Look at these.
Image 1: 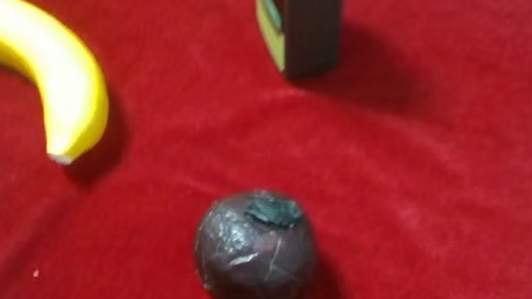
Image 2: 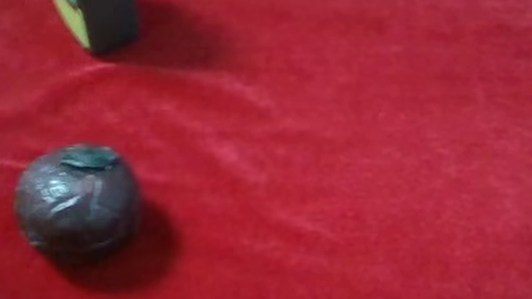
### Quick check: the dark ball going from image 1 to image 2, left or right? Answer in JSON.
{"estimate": "left"}

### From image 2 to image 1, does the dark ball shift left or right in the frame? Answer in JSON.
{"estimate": "right"}

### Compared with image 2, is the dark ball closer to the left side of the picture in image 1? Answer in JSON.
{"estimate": "no"}

